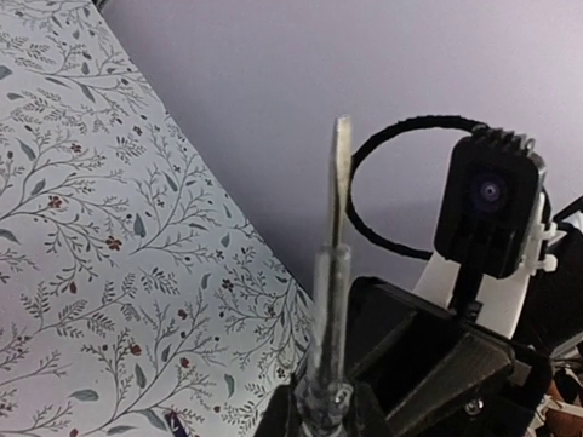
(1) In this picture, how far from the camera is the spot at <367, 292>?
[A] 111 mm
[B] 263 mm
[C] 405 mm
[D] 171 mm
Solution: [D]
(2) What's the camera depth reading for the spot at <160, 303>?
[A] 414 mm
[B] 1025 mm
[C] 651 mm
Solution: [A]
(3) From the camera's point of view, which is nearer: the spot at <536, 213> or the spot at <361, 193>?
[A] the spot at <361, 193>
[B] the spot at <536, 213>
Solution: [B]
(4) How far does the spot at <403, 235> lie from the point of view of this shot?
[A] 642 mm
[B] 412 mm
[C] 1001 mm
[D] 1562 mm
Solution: [A]
